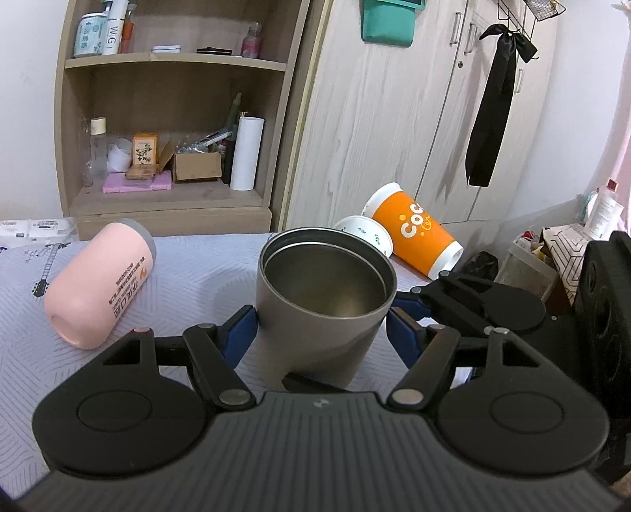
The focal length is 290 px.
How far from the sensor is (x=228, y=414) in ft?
0.173

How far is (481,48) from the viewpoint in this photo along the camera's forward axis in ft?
1.993

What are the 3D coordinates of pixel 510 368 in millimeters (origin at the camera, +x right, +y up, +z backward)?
(51, -34, -61)

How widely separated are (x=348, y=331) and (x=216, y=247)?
0.238 m

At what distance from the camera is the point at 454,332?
9.2 cm

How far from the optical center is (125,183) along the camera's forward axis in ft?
1.861

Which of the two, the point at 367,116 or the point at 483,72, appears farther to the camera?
the point at 483,72

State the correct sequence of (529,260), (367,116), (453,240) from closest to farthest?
(453,240) → (367,116) → (529,260)

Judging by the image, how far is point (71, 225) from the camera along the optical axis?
0.466 metres

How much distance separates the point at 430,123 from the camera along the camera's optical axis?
68.1cm

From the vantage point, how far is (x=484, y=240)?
4.044ft

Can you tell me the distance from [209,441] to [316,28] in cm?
61.6

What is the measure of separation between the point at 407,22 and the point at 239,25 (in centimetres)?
45.8

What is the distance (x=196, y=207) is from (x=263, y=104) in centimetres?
28.9

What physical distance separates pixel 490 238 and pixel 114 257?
1456mm

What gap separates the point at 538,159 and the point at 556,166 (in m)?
0.100

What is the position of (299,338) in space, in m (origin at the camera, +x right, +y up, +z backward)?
(-0.009, -0.043, -0.126)

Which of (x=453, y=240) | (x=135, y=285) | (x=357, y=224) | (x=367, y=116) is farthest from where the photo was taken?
(x=367, y=116)

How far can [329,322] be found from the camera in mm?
118

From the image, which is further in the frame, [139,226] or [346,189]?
[346,189]

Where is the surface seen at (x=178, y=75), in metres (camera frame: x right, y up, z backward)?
(-0.382, 0.458, -0.637)

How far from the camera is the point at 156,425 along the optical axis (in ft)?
0.148

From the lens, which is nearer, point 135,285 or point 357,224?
point 135,285
